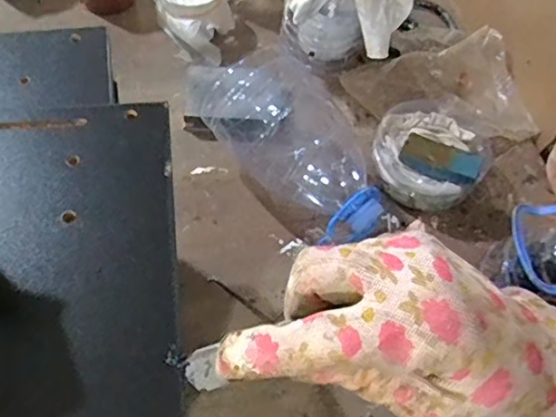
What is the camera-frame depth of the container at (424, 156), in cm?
54.5
